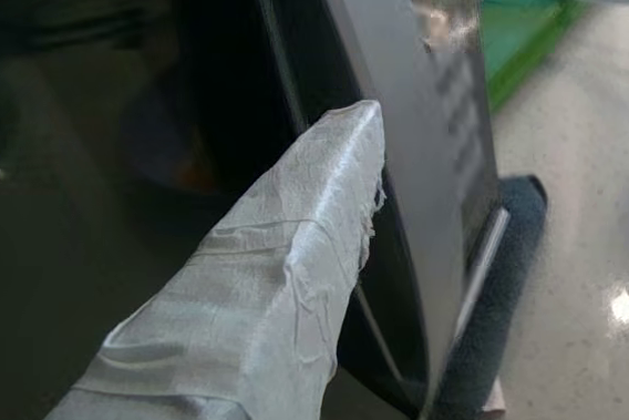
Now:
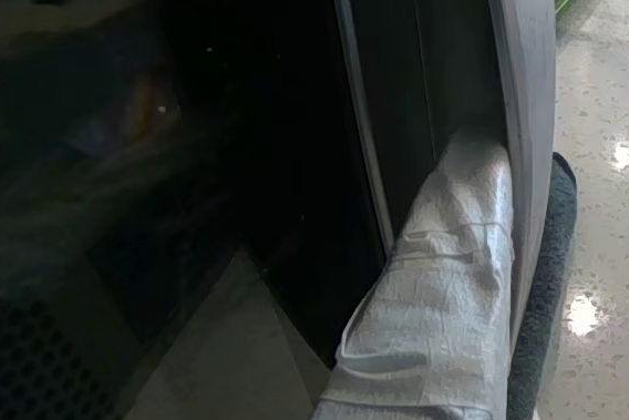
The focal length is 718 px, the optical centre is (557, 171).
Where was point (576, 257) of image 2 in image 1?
[545, 262]
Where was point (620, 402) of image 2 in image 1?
[566, 379]
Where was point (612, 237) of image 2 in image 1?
[576, 246]
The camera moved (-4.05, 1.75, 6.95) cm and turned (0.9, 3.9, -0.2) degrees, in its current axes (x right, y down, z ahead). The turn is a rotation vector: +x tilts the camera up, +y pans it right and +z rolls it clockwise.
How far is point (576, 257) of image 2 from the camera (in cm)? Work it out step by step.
Same point in image 1: (545, 262)
Lens distortion: small
Without the rotation = (545, 262) rotated by (-0.9, -3.9, 0.2) degrees = (496, 274)
Disparity in x = 496 - 576 = -80 px
Pixels from centre = 496 - 557 = -61 px
Depth = (focal length * move right - pixels from centre * move ahead) / disparity = (718 * (-4.05) - (-61) * 6.95) / (-80) = (-2907.9 - (-423.95)) / (-80) = -2483.95 / (-80) = 31.0 cm
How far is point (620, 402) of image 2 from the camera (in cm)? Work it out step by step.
Same point in image 1: (566, 379)
Lens distortion: small
Without the rotation = (566, 379) rotated by (-0.9, -3.9, 0.2) degrees = (516, 392)
Disparity in x = 516 - 620 = -104 px
Pixels from centre = 516 - 557 = -41 px
Depth = (focal length * move right - pixels from centre * move ahead) / disparity = (718 * (-4.05) - (-41) * 6.95) / (-104) = (-2907.9 - (-284.95)) / (-104) = -2622.95 / (-104) = 25.2 cm
